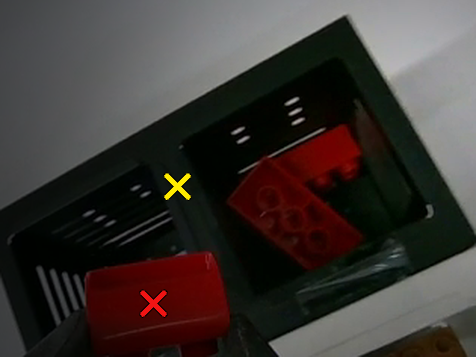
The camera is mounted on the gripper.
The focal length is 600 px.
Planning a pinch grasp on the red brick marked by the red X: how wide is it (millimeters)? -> 22 millimeters
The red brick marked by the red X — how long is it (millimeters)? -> 32 millimeters
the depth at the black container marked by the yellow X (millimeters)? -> 256 millimeters
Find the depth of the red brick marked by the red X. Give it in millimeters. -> 140 millimeters
